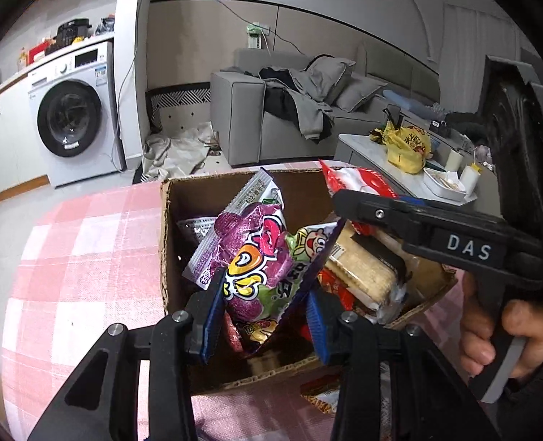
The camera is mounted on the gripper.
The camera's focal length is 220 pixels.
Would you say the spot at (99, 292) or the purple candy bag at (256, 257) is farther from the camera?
the spot at (99, 292)

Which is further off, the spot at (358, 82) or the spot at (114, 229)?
the spot at (358, 82)

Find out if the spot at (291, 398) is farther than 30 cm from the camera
nope

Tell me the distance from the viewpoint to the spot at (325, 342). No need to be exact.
7 cm

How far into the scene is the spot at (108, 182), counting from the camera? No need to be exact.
109 cm

